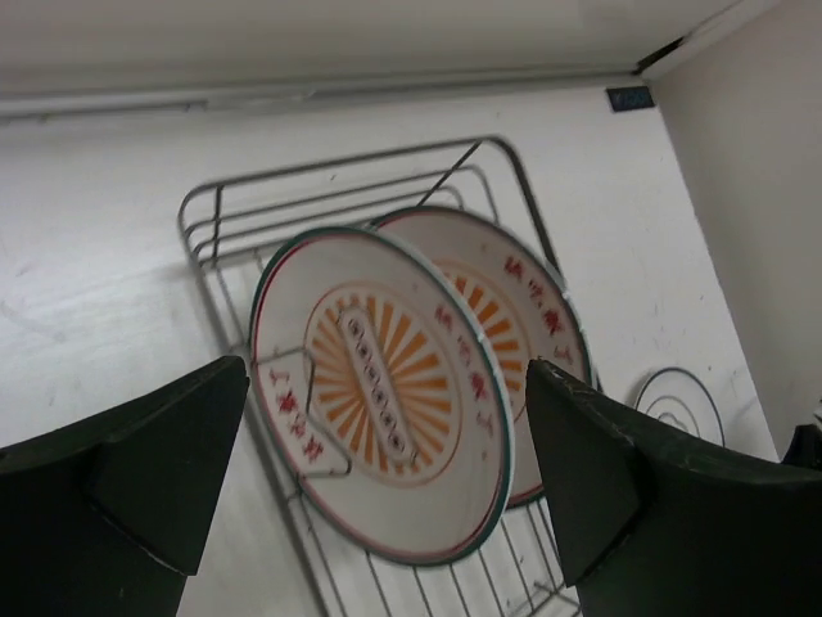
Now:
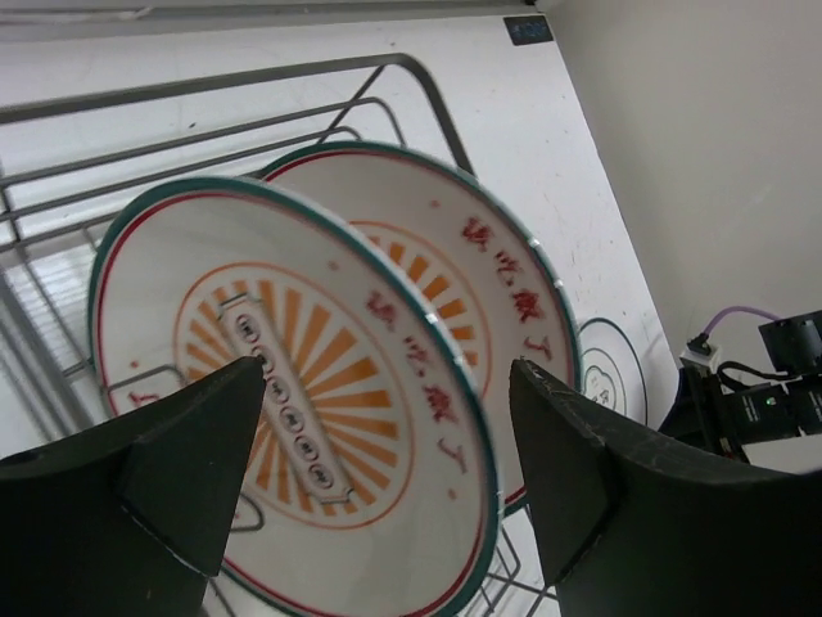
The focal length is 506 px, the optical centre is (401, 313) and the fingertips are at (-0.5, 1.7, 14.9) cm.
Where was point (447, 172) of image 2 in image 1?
[491, 226]
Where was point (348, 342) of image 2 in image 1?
[422, 341]
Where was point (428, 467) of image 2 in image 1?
[470, 434]
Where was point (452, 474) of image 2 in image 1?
[484, 439]
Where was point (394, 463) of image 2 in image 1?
[448, 432]
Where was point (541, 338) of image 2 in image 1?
[564, 347]
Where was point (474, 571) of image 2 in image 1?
[492, 513]
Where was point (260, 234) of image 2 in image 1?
[369, 264]
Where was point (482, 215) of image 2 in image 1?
[516, 254]
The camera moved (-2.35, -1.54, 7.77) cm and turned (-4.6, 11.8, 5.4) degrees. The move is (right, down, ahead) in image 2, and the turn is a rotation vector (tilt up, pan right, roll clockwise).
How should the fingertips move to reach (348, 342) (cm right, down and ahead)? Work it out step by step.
Match in image 1: (422, 341)
Lens distortion: small
Without the rotation = (422, 341) rotated by (4.6, -11.8, -5.4) degrees = (318, 303)
Parallax in y = 303 − 342 = -39 px
Pixels from centre = 303 − 313 = -10 px
Depth = (focal length × move down − pixels from centre × move ahead) ÷ parallax = (506 × (-1.54) − (-10) × 7.77) ÷ (-39) = (-779.24 − (-77.7)) ÷ (-39) = -701.54 ÷ (-39) = 18.0 cm
Right of the camera = (x − centre x) × depth ÷ focal length = (348 − 401) × 18.0 ÷ 506 = -1.9 cm
Down from the camera = (y − centre y) × depth ÷ focal length = (342 − 313) × 18.0 ÷ 506 = 1.0 cm
Offset = (right, down, depth) − fingertips = (-1.9, 1.0, 18.0) − (-0.5, 1.7, 14.9) = (-1.4, -0.7, 3.1) cm
Between the fingers? no
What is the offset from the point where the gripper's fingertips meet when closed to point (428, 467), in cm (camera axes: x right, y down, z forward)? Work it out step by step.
Match in image 1: (470, 434)
Lens distortion: small
Without the rotation = (470, 434) rotated by (4.6, -11.8, -5.4) degrees = (374, 389)
Parallax in y = 389 − 467 = -78 px
Pixels from centre = 389 − 313 = 76 px
Depth = (focal length × move down − pixels from centre × move ahead) ÷ parallax = (506 × (-1.54) − 76 × 7.77) ÷ (-78) = (-779.24 − 590.52) ÷ (-78) = -1369.76 ÷ (-78) = 17.6 cm
Right of the camera = (x − centre x) × depth ÷ focal length = (428 − 401) × 17.6 ÷ 506 = 0.9 cm
Down from the camera = (y − centre y) × depth ÷ focal length = (467 − 313) × 17.6 ÷ 506 = 5.4 cm
Offset = (right, down, depth) − fingertips = (0.9, 5.4, 17.6) − (-0.5, 1.7, 14.9) = (1.4, 3.7, 2.7) cm
Between the fingers? no
